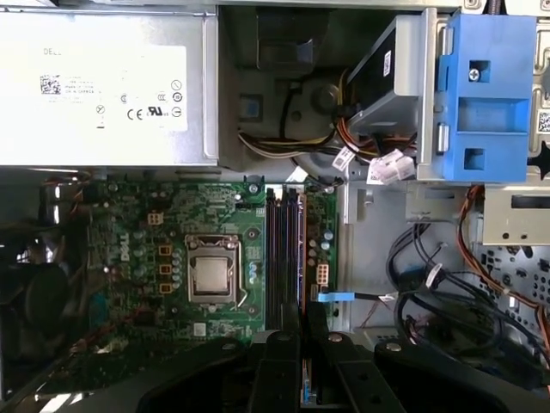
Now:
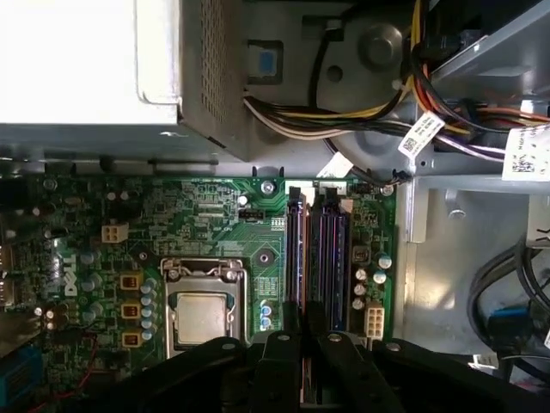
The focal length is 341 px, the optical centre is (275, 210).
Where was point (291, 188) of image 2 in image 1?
[268, 189]
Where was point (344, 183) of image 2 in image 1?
[302, 185]
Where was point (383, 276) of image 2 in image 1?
[327, 245]
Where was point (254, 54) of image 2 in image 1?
[244, 104]
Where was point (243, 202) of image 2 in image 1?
[238, 198]
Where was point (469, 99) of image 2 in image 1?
[377, 133]
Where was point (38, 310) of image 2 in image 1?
[105, 268]
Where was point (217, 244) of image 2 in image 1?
[221, 226]
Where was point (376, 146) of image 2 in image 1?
[324, 161]
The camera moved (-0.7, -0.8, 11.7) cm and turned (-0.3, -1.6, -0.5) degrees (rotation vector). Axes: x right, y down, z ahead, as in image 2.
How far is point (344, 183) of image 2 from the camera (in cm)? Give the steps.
In image 1: (302, 185)
Lens distortion: small
Without the rotation = (302, 185) rotated by (0.3, 1.6, 0.5) degrees = (312, 183)
Parallax in x = 312 - 344 = -32 px
Pixels from centre = 312 - 275 = 37 px
Depth = (focal length * move right - pixels from centre * move ahead) / parallax = (341 * (-0.7) - 37 * 11.7) / (-32) = (-238.7 - 432.9) / (-32) = -671.6 / (-32) = 21.0 cm
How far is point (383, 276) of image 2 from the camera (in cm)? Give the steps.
In image 1: (327, 245)
Lens distortion: small
Without the rotation = (327, 245) rotated by (0.3, 1.6, 0.5) degrees = (336, 244)
Parallax in x = 336 - 383 = -47 px
Pixels from centre = 336 - 275 = 61 px
Depth = (focal length * move right - pixels from centre * move ahead) / parallax = (341 * (-0.7) - 61 * 11.7) / (-47) = (-238.7 - 713.7) / (-47) = -952.4 / (-47) = 20.3 cm
